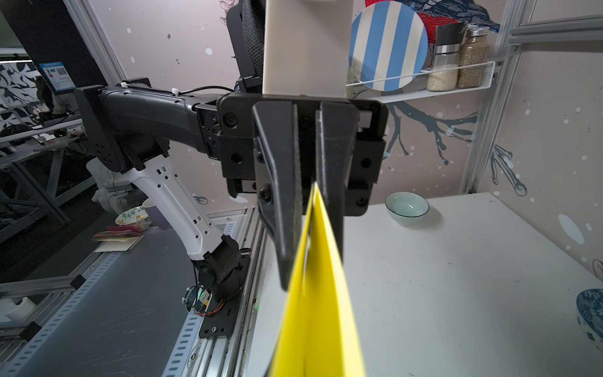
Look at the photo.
Depth to the surface at (x=260, y=330), please. [m] Round it.
=> 0.44 m
hey which is further back, the surface at (x=169, y=23) or the surface at (x=351, y=128)
=> The surface at (x=169, y=23)
What's the depth of the surface at (x=396, y=97) in this frame (m)? Round it.
=> 0.54 m
So how far away from us is the surface at (x=93, y=342) in this picture (m)? Round it.
=> 0.46 m
Tell me how much more distant the surface at (x=168, y=291) is than the surface at (x=248, y=115). [m] Round it.
=> 0.42 m
